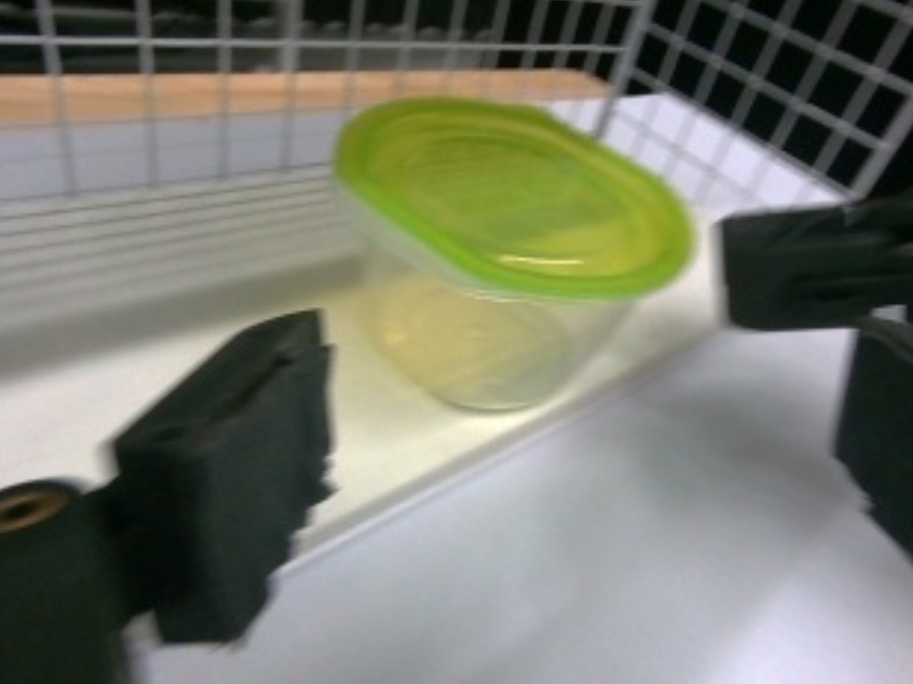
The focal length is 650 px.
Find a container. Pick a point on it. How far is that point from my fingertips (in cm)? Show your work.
Where the fingertips would meet: at (579, 371), depth: about 11.4 cm
Container: at (499, 285), depth: about 15.5 cm
Forward = object depth - fingertip depth = 15.5 - 11.4 = 4.1 cm
Right of the fingertips: about -1.6 cm
Down from the fingertips: about -1.8 cm
Straight-line distance = sqrt(forward^2 + right^2 + down^2) = sqrt(4.1^2 + (-1.6)^2 + (-1.8)^2) = 4.8 cm
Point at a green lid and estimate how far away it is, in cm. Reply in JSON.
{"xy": [508, 161], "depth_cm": 21.7}
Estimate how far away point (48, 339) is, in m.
0.173
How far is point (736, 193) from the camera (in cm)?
42.7
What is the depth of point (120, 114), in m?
0.323
